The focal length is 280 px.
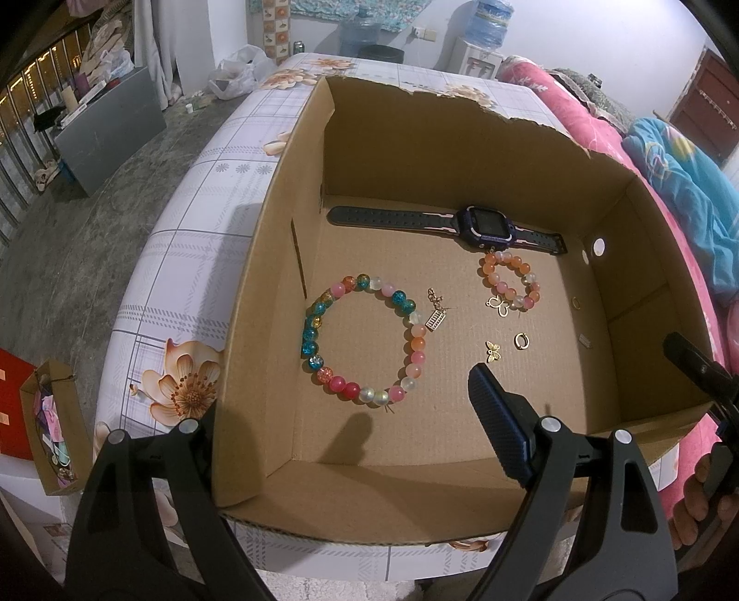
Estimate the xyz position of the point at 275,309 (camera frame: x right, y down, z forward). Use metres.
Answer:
(-0.039, 0.006, 0.111)

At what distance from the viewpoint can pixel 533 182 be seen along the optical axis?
0.683 ft

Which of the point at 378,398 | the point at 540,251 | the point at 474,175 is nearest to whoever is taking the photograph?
the point at 378,398

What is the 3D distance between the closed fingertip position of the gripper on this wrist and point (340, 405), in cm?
5.5

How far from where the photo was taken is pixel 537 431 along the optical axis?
2.63 inches

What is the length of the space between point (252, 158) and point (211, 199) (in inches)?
2.65

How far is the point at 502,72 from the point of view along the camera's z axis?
626 millimetres

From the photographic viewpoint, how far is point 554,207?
23.0 cm

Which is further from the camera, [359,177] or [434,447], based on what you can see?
[359,177]

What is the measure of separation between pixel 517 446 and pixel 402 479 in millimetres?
88

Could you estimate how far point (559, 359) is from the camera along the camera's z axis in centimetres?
19.7

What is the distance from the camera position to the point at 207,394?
6.20 inches

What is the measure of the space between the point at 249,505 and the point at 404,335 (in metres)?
0.146

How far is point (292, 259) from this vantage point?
13.3 centimetres

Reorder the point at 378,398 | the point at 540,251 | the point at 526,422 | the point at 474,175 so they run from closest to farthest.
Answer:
1. the point at 526,422
2. the point at 378,398
3. the point at 474,175
4. the point at 540,251

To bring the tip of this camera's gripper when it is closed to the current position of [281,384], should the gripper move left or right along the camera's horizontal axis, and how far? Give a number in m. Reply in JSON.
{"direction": "left", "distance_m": 0.044}

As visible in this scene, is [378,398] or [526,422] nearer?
[526,422]

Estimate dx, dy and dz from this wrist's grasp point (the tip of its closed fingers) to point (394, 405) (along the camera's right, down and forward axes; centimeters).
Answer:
(1.5, 3.6, 4.2)

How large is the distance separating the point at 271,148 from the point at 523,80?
2.411ft

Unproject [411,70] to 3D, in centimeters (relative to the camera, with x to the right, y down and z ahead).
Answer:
(8.2, -46.7, 45.2)

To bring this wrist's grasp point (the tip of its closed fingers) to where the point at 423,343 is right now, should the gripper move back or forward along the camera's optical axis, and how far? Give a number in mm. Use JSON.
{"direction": "forward", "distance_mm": 56}

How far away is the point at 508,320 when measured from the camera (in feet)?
0.678

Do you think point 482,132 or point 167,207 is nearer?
point 482,132

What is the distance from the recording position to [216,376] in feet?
0.539

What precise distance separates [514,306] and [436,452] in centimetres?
13.0

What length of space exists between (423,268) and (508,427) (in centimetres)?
15.7

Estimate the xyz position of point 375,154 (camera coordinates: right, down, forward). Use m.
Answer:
(0.002, -0.106, 0.198)
